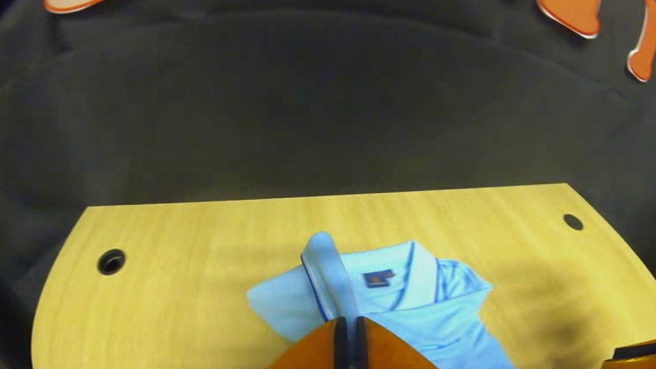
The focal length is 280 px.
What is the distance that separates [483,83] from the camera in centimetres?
34.3

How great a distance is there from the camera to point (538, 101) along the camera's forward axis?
1.171ft

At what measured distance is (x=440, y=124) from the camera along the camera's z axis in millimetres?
407

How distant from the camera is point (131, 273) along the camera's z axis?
12.61 inches

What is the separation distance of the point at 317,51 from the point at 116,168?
41.3 cm

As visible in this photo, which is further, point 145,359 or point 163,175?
point 163,175

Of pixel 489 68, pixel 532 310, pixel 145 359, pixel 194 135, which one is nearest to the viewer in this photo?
pixel 145 359

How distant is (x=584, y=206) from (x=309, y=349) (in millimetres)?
735

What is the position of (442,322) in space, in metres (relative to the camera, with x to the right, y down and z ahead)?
(0.129, 0.178, 0.262)

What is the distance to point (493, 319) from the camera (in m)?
0.267

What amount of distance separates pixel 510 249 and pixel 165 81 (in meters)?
0.598

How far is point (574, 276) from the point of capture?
0.997ft

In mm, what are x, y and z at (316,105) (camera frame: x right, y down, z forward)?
(-17, -128, 381)

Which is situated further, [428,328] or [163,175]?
[163,175]

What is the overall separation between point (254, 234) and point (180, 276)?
136 millimetres

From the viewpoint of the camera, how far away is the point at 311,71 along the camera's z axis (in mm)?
344

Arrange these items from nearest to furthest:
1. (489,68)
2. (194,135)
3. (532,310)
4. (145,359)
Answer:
(145,359) → (532,310) → (489,68) → (194,135)

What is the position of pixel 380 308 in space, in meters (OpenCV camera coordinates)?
(0.057, 0.159, 0.283)

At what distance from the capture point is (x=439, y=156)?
45.8cm

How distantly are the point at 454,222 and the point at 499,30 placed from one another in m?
0.359

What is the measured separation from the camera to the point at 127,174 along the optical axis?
0.418 meters

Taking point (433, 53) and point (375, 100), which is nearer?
point (433, 53)

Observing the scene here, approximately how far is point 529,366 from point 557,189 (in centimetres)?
53.1
